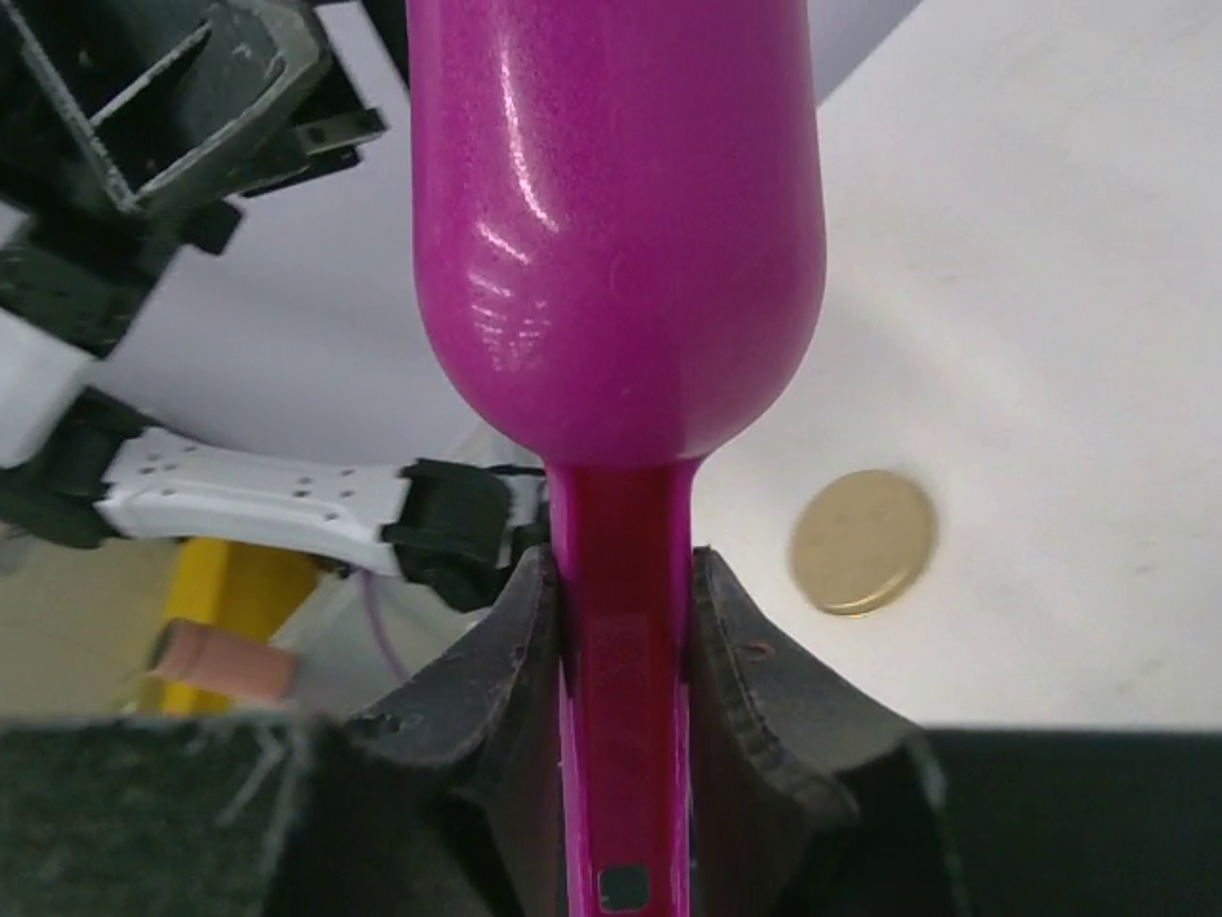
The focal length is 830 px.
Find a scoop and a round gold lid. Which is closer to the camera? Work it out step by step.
Scoop: at (619, 214), depth ≈ 9.7 cm
Round gold lid: at (867, 526), depth ≈ 44.8 cm
Comparison: 9.7 < 44.8
Closer to the camera: scoop
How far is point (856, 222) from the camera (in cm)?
60.5
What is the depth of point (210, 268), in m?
0.742
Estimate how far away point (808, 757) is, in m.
0.040
